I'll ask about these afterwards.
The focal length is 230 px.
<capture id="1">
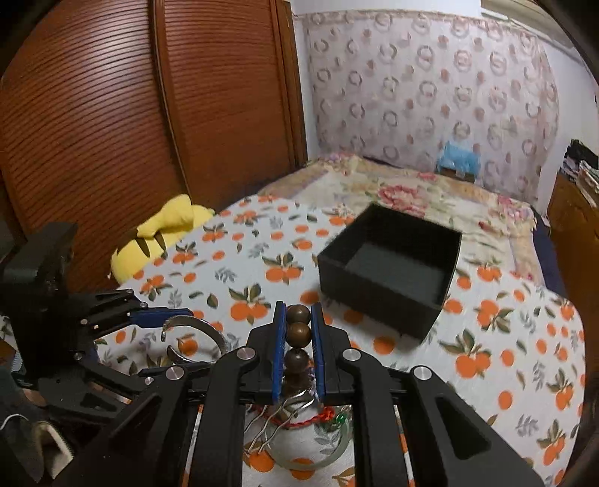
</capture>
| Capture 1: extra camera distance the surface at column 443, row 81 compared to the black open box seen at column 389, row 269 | 90.3 cm |
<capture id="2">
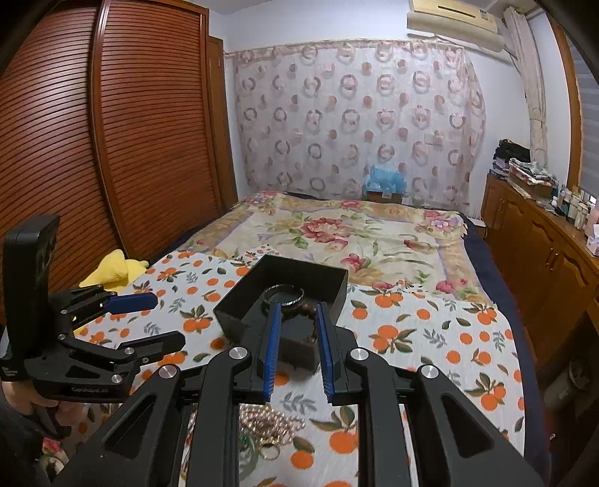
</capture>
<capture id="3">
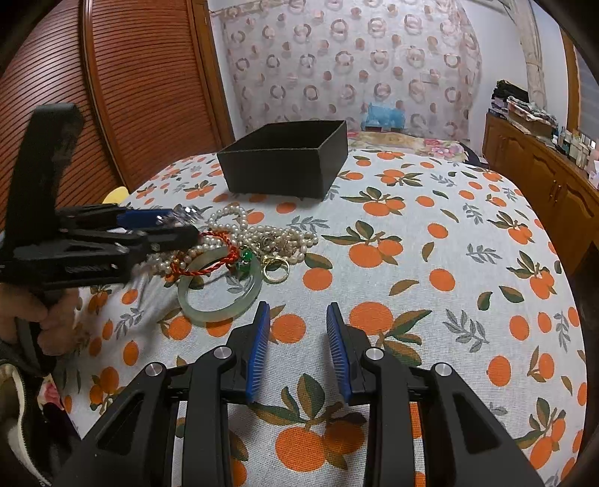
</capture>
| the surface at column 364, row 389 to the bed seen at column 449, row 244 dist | 16.0 cm |
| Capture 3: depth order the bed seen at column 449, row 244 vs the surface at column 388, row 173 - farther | the surface at column 388, row 173 |
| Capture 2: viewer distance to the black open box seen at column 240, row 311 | 30.5 cm |
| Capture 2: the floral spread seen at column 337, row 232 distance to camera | 112.4 cm |
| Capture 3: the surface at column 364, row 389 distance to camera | 6.4 cm |
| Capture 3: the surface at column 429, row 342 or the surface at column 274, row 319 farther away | the surface at column 274, row 319 |
